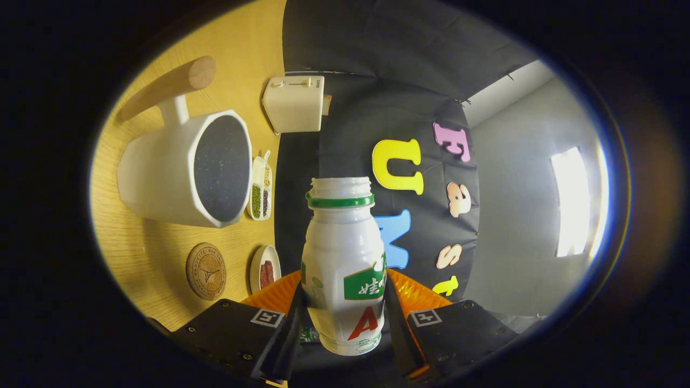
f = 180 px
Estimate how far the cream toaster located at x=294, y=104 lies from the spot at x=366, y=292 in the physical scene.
49.6 centimetres.
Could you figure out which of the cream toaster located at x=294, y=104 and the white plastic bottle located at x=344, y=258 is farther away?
The cream toaster.
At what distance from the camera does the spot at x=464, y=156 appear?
114.1 centimetres.
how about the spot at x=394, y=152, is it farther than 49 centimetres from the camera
Yes.
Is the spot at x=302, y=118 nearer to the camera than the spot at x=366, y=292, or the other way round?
The spot at x=366, y=292.
